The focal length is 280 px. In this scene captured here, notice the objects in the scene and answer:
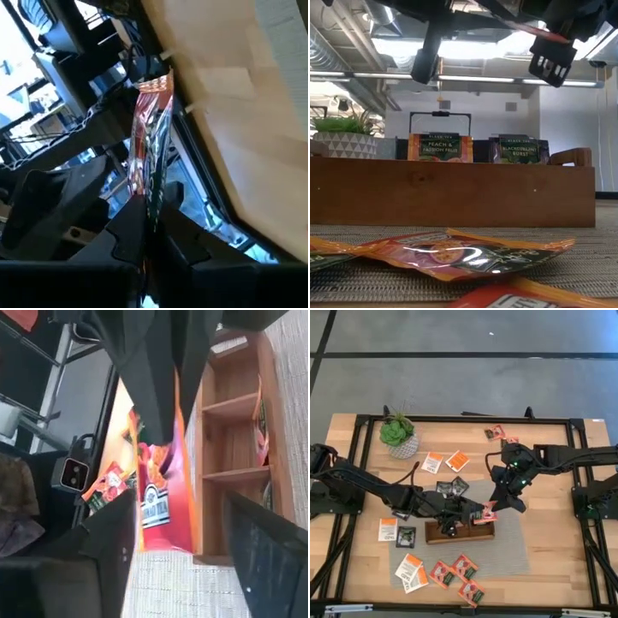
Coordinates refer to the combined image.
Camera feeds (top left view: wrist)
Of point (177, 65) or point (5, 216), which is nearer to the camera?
point (5, 216)

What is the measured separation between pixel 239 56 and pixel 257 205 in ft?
1.035

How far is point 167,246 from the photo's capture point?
2.93 inches

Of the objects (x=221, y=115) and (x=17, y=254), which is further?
(x=221, y=115)

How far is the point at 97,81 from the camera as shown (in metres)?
0.838

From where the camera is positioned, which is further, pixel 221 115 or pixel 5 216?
pixel 221 115

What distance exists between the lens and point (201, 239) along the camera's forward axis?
0.224 feet

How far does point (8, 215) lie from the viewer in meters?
0.170

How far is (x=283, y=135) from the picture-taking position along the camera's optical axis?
367 millimetres

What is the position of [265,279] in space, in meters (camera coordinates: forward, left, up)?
(0.037, -0.014, -0.016)

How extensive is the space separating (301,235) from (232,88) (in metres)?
0.273

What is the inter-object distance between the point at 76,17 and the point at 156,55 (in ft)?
1.310

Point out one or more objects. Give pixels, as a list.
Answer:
- sachet (148, 183)

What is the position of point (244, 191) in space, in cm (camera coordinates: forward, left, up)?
(56.7, -17.6, -7.3)

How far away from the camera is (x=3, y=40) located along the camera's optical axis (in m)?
2.613

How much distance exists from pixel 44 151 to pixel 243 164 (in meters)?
0.350

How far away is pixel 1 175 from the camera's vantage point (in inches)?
7.24

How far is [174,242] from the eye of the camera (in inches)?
2.76
